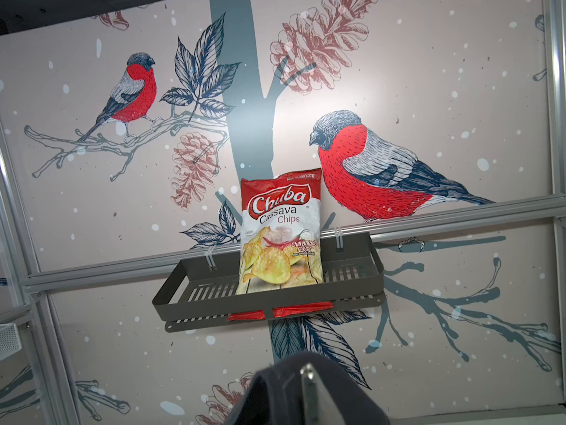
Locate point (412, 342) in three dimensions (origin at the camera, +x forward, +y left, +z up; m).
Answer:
(0.555, -0.313, -0.292)

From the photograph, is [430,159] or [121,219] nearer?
[430,159]

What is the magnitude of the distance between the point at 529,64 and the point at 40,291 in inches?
46.47

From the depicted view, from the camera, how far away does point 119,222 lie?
60.5cm

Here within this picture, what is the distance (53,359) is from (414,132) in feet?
3.296

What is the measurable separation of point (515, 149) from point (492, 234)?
0.174 metres

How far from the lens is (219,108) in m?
0.546

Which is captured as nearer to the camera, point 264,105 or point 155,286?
point 264,105

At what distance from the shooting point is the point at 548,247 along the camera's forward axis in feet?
1.573

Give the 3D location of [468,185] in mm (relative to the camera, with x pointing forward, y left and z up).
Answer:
(487, -404, 56)

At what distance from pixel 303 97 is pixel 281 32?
133mm

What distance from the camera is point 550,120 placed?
0.435m

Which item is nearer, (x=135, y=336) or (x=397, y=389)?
(x=397, y=389)

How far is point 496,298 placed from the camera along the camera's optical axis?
51.7 centimetres

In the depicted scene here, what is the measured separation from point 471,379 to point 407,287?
252 mm

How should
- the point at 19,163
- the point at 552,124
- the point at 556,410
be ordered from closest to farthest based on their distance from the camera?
1. the point at 552,124
2. the point at 556,410
3. the point at 19,163

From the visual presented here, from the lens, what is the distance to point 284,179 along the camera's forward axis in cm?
51.9

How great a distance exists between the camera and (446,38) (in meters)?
0.455

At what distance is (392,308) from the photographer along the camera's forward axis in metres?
0.556

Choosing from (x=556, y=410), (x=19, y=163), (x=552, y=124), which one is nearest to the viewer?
(x=552, y=124)

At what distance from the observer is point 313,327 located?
58.8 cm

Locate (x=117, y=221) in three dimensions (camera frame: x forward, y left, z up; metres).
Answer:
(0.605, 0.394, -0.020)

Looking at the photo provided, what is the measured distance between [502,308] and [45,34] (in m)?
1.181
